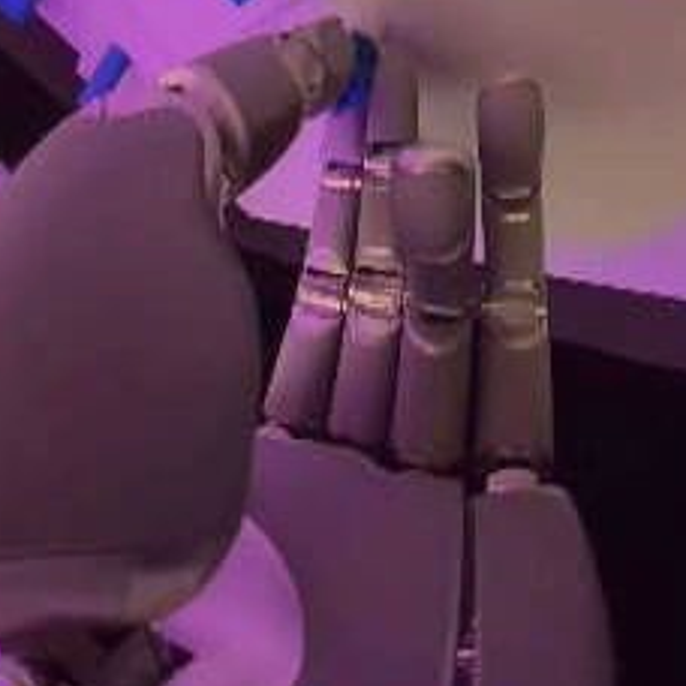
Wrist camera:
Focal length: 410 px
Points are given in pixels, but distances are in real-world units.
[INFO] line length point <293, 1> to point <461, 34>: 56 mm
[INFO] farthest of point <127, 46> and point <461, 34>: point <127, 46>
[INFO] point <467, 118> distance from viewpoint: 133 mm
